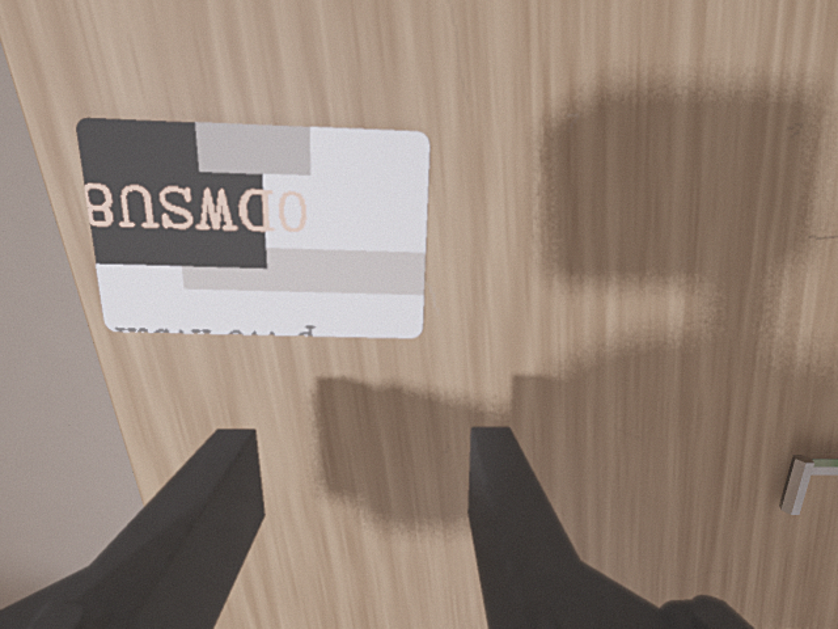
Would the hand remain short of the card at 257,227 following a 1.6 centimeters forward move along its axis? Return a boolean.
True

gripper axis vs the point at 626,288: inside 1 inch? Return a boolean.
False

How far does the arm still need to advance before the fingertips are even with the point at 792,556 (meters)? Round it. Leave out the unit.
0.04

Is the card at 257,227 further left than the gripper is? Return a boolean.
True

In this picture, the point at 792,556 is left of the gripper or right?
right

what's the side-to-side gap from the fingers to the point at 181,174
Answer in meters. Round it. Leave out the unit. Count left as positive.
+0.05

